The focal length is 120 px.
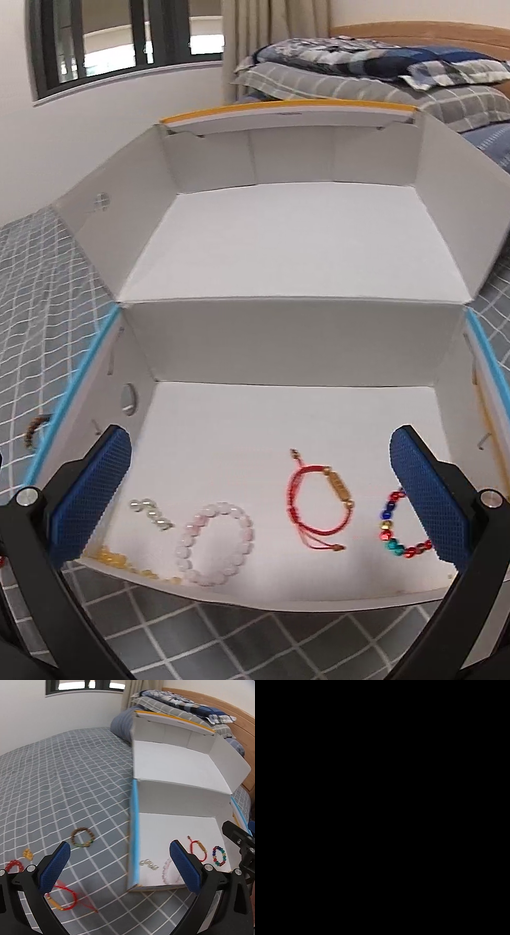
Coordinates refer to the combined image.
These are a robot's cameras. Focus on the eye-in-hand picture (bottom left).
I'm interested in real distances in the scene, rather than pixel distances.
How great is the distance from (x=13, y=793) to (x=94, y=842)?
447 millimetres

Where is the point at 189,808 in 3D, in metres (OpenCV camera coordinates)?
(0.192, 0.004, 0.350)

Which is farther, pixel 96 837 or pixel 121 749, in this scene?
pixel 121 749

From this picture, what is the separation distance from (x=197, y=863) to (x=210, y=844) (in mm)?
321

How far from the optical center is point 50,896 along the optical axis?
0.167m

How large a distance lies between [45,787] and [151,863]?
46.7cm

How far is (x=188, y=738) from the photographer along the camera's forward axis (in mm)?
381

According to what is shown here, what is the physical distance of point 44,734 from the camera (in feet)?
2.273

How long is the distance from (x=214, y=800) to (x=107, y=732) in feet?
3.016

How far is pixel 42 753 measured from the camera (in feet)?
1.988

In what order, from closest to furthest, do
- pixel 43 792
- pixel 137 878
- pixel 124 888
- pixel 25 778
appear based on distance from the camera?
1. pixel 137 878
2. pixel 124 888
3. pixel 43 792
4. pixel 25 778

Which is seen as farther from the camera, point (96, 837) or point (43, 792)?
point (43, 792)

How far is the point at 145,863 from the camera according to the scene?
0.264 metres

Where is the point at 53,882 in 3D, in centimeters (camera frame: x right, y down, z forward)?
(-5.2, 5.4, 6.5)

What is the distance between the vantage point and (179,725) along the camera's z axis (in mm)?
342

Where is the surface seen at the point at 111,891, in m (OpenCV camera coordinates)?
(-0.029, 0.170, 0.206)

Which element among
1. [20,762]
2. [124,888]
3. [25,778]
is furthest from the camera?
[20,762]

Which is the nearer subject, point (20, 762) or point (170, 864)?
point (170, 864)

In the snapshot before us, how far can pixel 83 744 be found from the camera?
727 mm

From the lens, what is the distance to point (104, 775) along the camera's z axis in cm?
50.6

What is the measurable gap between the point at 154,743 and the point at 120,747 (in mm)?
419

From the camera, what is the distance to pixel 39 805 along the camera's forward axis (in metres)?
0.345
